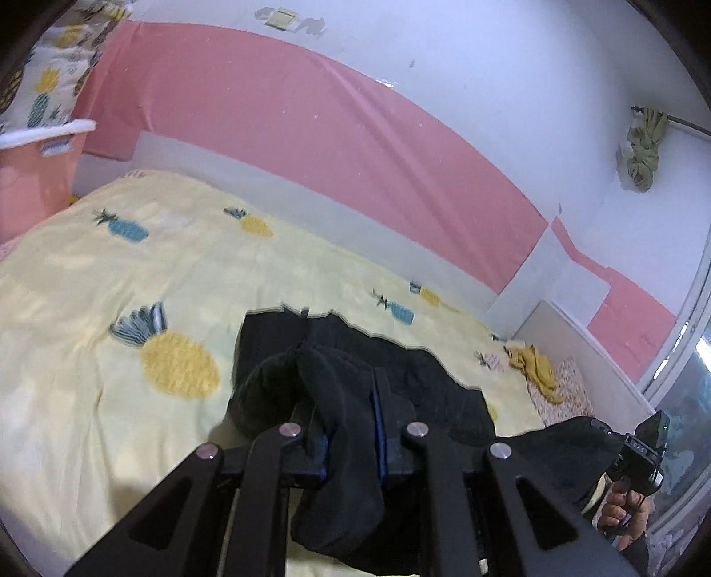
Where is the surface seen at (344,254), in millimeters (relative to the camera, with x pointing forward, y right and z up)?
(961, -33, 169)

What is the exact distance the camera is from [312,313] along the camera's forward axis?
0.612 metres

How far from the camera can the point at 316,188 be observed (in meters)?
0.864

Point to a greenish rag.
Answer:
[645, 151]

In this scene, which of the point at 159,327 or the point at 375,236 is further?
the point at 375,236

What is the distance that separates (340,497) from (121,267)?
0.513 metres

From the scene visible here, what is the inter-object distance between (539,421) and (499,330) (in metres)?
0.615

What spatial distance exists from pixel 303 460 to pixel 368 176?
3.030 ft

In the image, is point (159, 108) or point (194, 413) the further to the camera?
point (159, 108)

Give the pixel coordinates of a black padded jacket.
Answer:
(400,377)

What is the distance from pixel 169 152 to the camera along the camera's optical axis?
2.272 ft

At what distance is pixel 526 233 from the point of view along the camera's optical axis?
3.408ft

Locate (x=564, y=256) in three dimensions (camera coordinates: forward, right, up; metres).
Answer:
(1.113, 1.108, 0.244)

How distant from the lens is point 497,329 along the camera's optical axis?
51.25 inches

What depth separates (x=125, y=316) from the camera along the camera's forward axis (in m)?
0.298

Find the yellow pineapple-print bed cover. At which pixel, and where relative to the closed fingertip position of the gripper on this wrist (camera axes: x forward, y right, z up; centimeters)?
(133,275), offset (23.2, -38.2, 8.2)

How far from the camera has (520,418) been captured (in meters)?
0.715

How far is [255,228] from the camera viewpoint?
0.776 meters

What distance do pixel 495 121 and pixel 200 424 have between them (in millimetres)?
1205

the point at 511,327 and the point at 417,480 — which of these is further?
the point at 511,327
